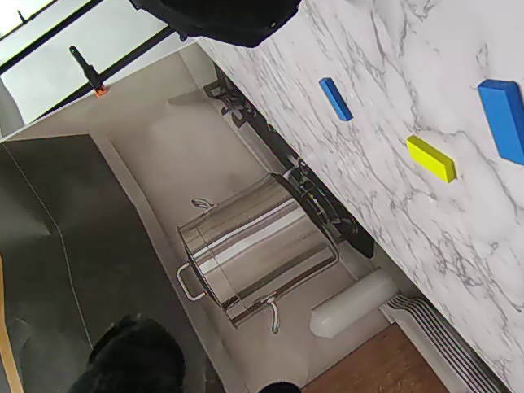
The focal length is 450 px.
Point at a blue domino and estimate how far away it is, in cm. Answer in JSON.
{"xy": [499, 93], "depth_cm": 20.3}
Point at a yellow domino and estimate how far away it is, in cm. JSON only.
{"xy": [424, 152], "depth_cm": 32.4}
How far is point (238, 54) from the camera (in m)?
0.714
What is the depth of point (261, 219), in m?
0.905
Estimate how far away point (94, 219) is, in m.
0.976
